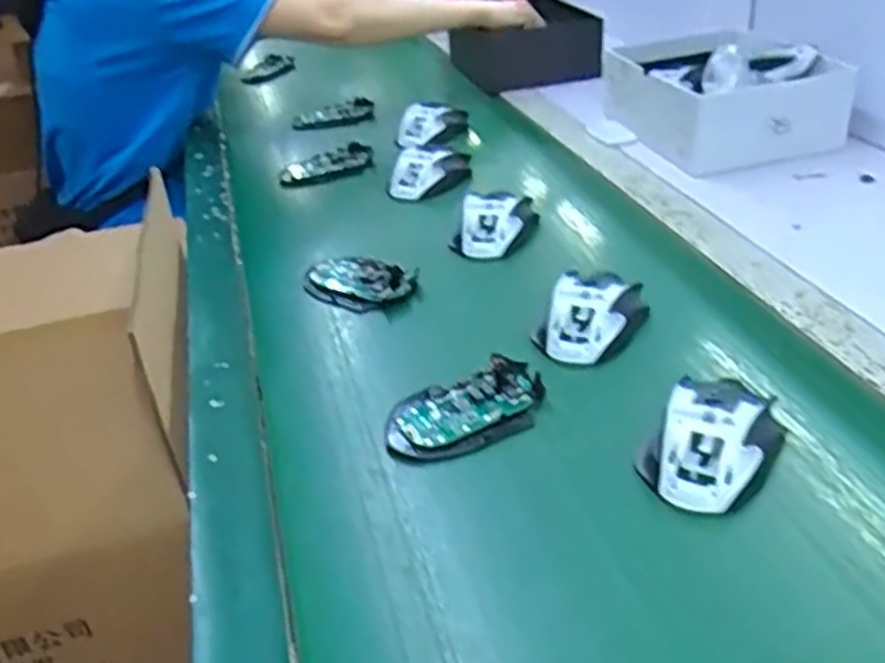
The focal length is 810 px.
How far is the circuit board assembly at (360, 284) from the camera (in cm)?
73.6
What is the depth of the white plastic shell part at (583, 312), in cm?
62.9
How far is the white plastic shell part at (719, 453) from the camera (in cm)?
49.8
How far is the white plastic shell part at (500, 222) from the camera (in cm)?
79.1
